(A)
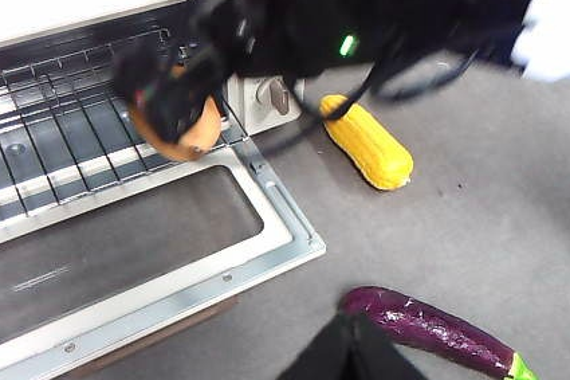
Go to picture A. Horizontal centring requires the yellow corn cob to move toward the left.
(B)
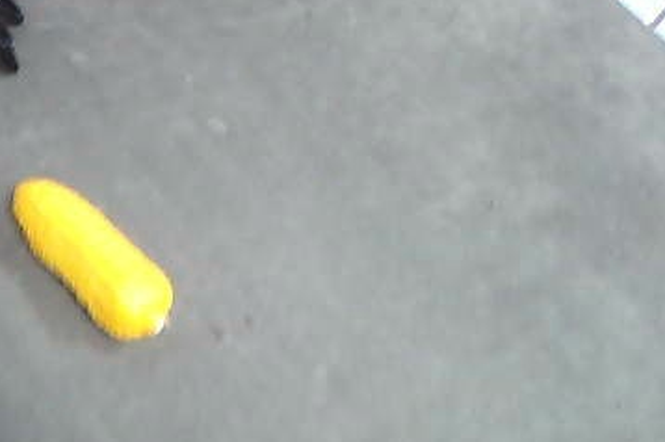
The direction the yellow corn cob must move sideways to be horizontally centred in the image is right.
